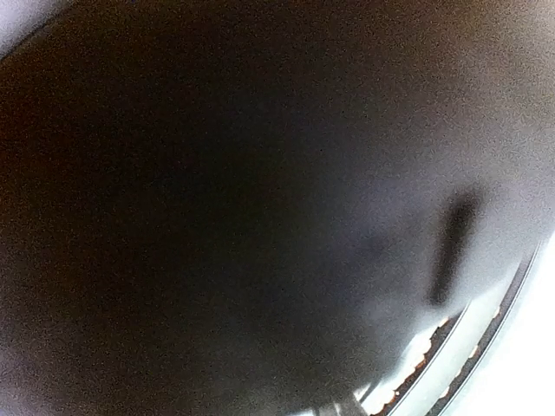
Depth reading at pixel (x=438, y=356) in inches? Answer: 4.4 inches
Tell me how far into the scene pixel (x=476, y=372) sits, measured from the camera. Use inches. Answer: 4.4 inches
From where this photo was taken, how far away is pixel (x=446, y=402) in inches? Answer: 4.4 inches
Quick one: depth of pixel (x=479, y=341) in inches? Answer: 4.5 inches
Is pixel (x=394, y=383) more distant from the camera than 7.7 inches? Write 1 for yes and 0 for no. Answer: 0
Checking: how far is pixel (x=492, y=341) from my camera right now in inches? Answer: 4.4 inches
In the actual world, pixel (x=509, y=348) is how far from pixel (x=438, y=356) in inches? Answer: 1.9 inches
